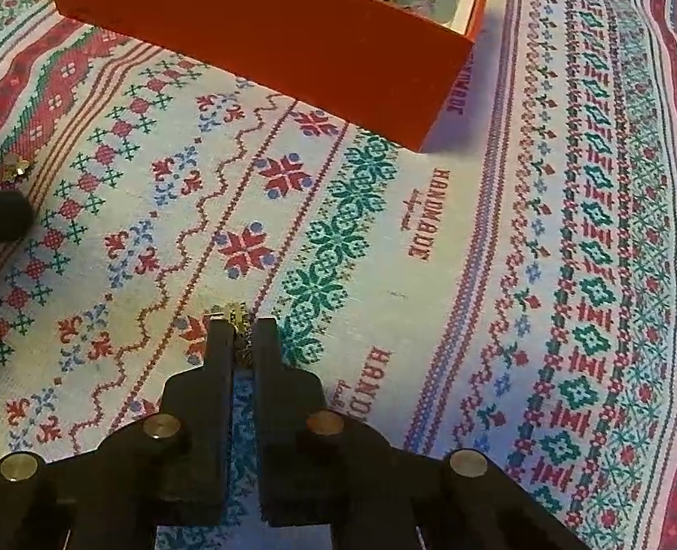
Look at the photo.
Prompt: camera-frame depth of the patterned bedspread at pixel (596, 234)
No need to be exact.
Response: The patterned bedspread at pixel (596, 234) sits about 17 centimeters away.

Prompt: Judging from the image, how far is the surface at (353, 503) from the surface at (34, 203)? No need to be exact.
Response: Somewhere around 14 centimeters.

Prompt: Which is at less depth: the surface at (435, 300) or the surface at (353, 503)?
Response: The surface at (353, 503) is the nearer one.

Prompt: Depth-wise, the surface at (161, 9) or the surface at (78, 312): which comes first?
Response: The nearer one is the surface at (78, 312).

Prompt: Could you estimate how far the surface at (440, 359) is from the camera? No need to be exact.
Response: Approximately 14 centimeters.

